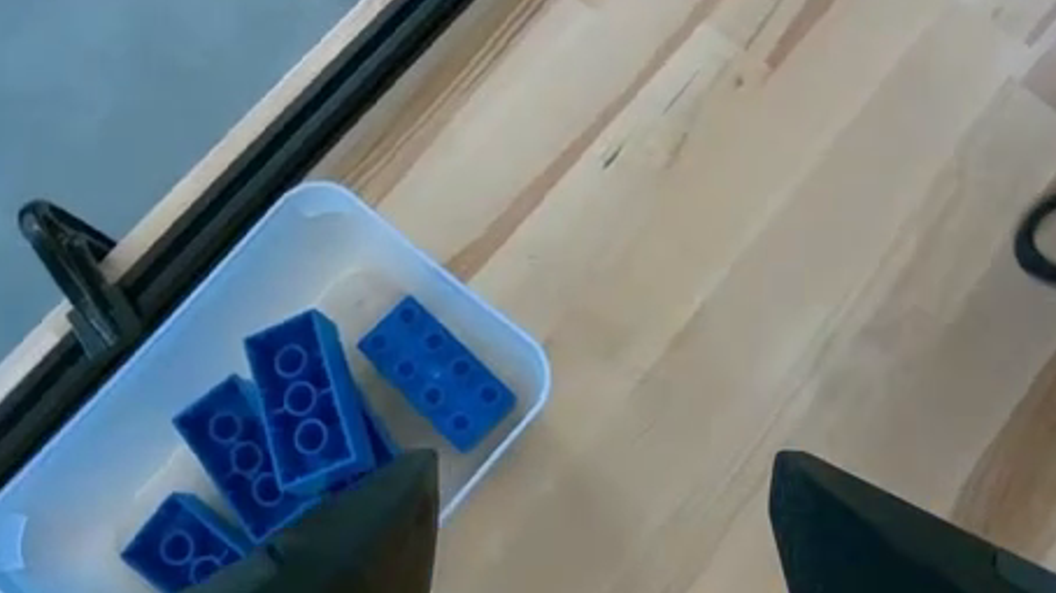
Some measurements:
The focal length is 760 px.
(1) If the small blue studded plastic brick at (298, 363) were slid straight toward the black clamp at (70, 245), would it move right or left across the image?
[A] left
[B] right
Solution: [A] left
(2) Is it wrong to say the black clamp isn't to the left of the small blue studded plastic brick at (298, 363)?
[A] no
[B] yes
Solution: [B] yes
